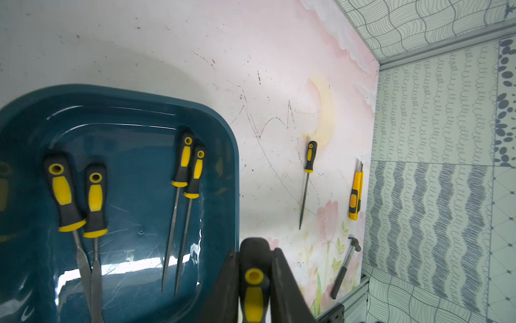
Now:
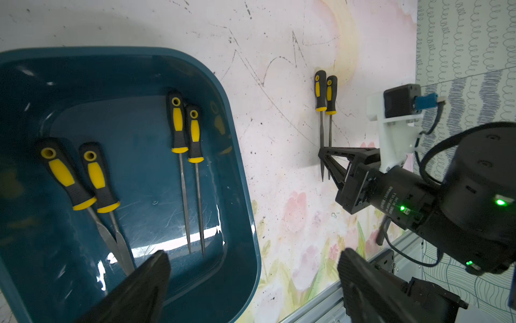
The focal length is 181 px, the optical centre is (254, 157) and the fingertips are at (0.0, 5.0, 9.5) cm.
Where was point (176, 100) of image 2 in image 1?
[188, 140]
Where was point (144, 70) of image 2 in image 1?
[168, 111]
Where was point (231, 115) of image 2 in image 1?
[238, 163]
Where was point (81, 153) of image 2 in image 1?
[87, 173]
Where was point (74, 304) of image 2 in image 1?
out of view
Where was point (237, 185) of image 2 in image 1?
[224, 225]
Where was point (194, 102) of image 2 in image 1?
[203, 143]
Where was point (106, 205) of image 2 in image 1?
[94, 230]
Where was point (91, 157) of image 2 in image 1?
[96, 179]
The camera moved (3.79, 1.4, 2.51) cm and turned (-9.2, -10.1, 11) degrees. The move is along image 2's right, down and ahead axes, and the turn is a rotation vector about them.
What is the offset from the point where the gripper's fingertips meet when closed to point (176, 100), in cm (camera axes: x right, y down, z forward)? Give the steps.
Match in image 1: (188, 140)
Lens distortion: small
Without the rotation = (188, 140) rotated by (9.2, 10.1, -11) degrees = (216, 121)
Disparity in x = 216 - 176 = 40 px
Pixels from centre = 216 - 254 = -38 px
Depth = (focal length · move right - pixels from centre · move ahead) / disparity = (181 · 3.79 - (-38) · 2.51) / 40 = (685.99 - (-95.38)) / 40 = 781.37 / 40 = 19.5 cm
Right of the camera ≈ -8.4 cm
Down from the camera ≈ -5.7 cm
From the fingertips = (right, down, depth) - fingertips = (-8.4, -5.7, 19.5) - (0.0, 5.0, 9.5) = (-8.4, -10.7, 10.0) cm
If I closed now, would that point be between the fingertips? no
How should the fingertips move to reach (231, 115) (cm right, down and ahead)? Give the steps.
Match in image 1: (238, 163)
Lens distortion: small
Without the rotation = (238, 163) rotated by (9.2, 10.1, -11) degrees = (268, 134)
Disparity in x = 268 - 231 = 37 px
Pixels from centre = 268 - 254 = 14 px
Depth = (focal length · move right - pixels from centre · move ahead) / disparity = (181 · 3.79 - 14 · 2.51) / 37 = (685.99 - 35.14) / 37 = 650.85 / 37 = 17.6 cm
Right of the camera ≈ -2.2 cm
Down from the camera ≈ -3.8 cm
From the fingertips = (right, down, depth) - fingertips = (-2.2, -3.8, 17.6) - (0.0, 5.0, 9.5) = (-2.2, -8.8, 8.1) cm
If I closed now, would that point be between the fingertips? no
